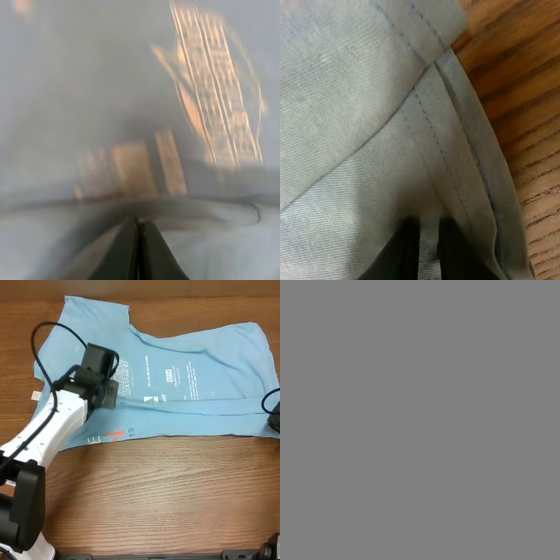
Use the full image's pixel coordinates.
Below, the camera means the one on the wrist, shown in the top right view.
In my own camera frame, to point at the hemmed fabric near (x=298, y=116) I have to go up.
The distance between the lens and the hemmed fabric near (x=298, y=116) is 3 in.
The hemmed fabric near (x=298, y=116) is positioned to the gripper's left.
